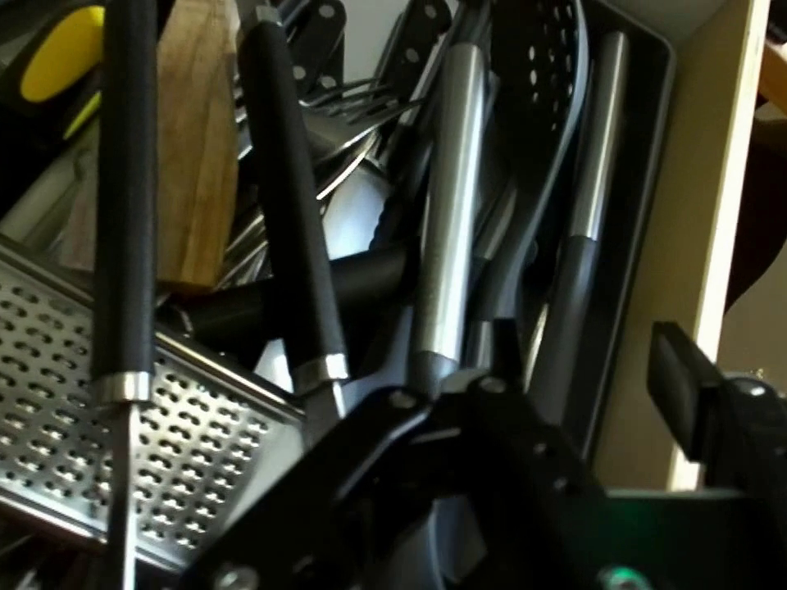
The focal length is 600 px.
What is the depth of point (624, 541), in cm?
7.6
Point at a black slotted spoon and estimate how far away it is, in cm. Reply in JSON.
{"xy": [538, 25], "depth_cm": 30.5}
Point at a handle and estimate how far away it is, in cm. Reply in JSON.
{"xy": [308, 324], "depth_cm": 17.5}
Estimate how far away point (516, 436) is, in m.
0.101
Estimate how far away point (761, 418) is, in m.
0.112
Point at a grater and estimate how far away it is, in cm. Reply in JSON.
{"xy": [25, 424], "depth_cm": 17.5}
